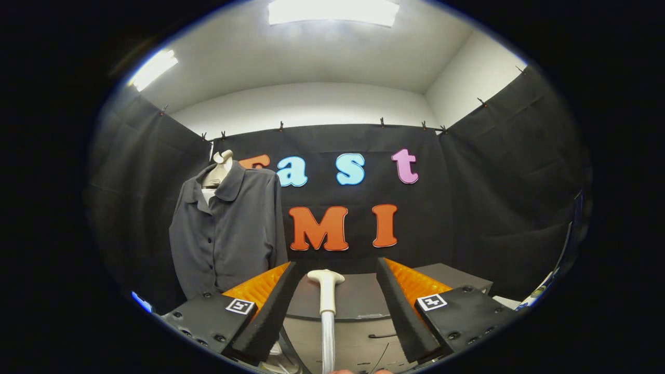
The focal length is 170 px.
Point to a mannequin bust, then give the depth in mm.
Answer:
(222, 165), 507 mm

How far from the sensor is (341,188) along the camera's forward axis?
1.134 metres

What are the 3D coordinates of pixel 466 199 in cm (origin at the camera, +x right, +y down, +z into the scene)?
(96.2, 4.6, 100.3)

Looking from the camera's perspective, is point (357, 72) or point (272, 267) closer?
point (272, 267)

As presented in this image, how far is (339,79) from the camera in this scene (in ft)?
6.407

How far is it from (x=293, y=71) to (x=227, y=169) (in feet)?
7.360

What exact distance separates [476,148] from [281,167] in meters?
1.460

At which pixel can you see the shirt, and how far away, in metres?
(228,233), 0.413 metres

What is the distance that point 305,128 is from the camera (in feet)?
4.209

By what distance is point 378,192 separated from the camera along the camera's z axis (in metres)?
1.135

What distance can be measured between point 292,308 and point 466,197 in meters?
1.312

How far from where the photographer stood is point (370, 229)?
1.090 m

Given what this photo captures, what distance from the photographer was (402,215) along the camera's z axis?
3.618ft

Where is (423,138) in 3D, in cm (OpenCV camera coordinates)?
(72.5, -53.9, 124.5)

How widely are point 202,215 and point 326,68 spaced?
2.421 m

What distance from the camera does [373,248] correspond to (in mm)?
1070

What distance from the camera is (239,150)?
50.10 inches

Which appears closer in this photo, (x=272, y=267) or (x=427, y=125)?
(x=272, y=267)

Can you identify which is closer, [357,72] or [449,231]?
[449,231]
